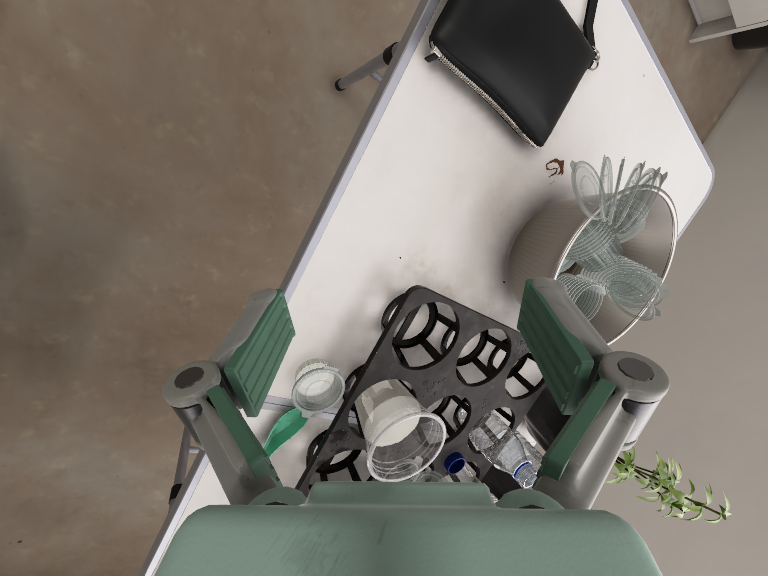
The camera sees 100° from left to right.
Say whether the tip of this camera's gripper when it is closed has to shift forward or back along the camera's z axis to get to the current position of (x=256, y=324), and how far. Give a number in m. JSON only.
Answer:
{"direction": "back", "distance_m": 0.022}

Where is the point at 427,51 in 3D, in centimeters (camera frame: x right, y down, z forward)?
(4.1, -22.3, 30.5)

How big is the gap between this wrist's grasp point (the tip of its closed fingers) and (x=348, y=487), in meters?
0.084

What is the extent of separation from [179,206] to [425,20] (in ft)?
2.688

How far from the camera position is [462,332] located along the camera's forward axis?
15.48 inches

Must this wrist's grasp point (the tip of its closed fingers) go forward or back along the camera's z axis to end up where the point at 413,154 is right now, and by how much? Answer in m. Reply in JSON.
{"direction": "forward", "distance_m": 0.201}

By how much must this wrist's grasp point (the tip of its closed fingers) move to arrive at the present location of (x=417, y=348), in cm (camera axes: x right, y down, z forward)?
(3.8, 7.4, 30.3)

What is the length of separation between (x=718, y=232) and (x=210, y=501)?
6.827 feet

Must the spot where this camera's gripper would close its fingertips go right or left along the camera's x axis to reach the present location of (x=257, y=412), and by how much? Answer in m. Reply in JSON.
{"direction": "left", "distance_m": 0.050}

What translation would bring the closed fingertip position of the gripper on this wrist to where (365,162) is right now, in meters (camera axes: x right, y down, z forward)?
(-0.026, -0.133, 0.185)

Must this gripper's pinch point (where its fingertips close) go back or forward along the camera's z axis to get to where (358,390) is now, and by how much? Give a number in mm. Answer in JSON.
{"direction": "forward", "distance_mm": 227}

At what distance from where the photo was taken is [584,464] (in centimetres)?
6.7

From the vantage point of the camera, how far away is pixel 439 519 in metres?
0.048

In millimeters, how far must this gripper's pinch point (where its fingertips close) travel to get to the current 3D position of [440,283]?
285

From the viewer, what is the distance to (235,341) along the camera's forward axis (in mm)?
106

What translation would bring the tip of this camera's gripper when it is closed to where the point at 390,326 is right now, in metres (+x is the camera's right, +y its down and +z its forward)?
(-0.001, 0.034, 0.212)

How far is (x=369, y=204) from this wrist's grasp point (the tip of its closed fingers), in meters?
0.225

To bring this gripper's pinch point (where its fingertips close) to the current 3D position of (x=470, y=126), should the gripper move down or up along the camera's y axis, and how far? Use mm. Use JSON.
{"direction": "up", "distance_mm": 183}

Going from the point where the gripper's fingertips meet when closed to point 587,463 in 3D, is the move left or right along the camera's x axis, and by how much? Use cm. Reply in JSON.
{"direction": "right", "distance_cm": 3.7}

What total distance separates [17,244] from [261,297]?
3.451ft
